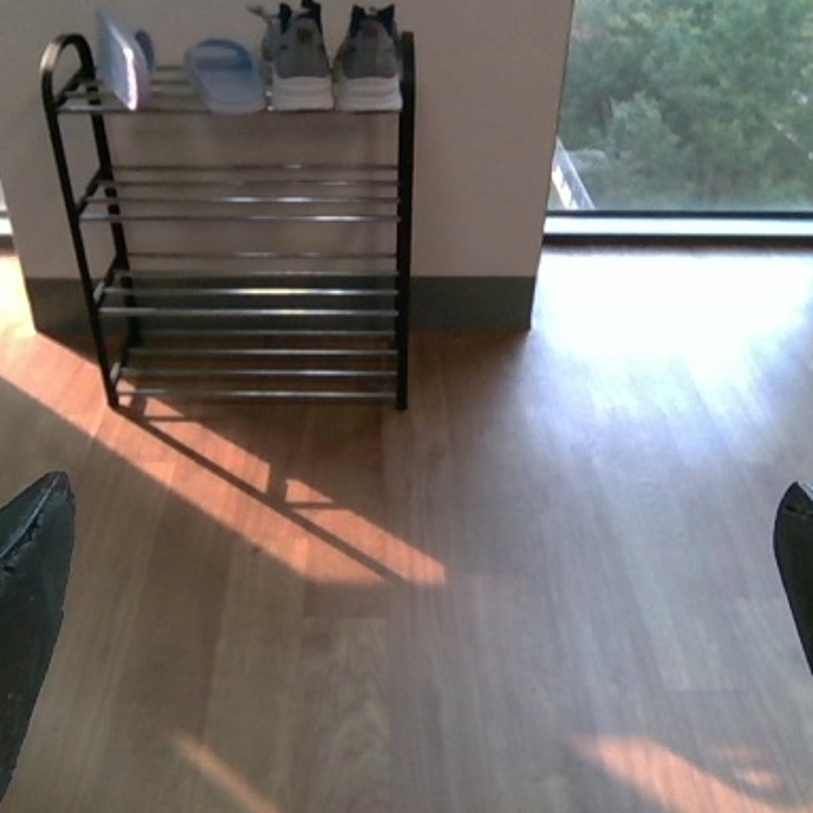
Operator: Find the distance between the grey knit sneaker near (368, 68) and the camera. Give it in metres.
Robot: 1.119 m
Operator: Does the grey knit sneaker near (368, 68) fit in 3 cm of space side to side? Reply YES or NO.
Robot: NO
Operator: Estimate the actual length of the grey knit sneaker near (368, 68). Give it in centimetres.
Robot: 13.4 cm
